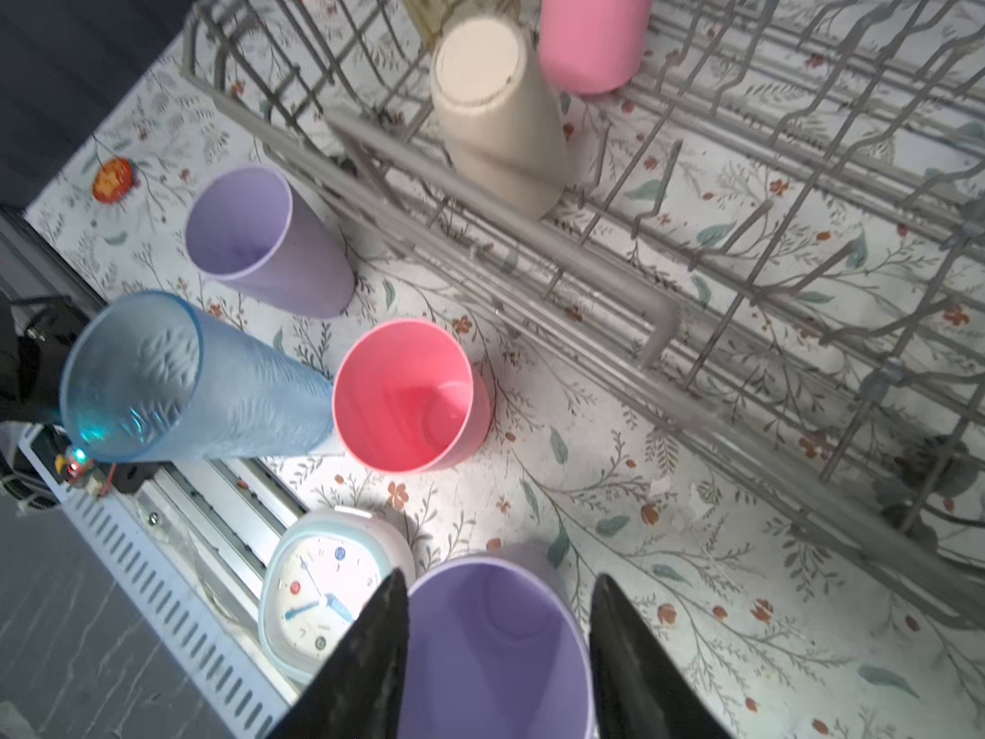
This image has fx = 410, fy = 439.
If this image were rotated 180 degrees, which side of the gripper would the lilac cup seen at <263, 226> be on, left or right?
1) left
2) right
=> 2
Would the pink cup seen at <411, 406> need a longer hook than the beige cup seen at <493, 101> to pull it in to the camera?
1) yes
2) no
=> 1
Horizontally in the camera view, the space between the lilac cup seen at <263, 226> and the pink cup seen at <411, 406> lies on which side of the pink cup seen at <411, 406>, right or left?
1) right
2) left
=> 2
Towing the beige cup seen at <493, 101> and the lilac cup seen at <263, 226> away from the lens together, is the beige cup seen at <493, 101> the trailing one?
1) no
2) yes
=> 2
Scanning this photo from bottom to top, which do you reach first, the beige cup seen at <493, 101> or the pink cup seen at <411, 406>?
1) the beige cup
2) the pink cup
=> 2
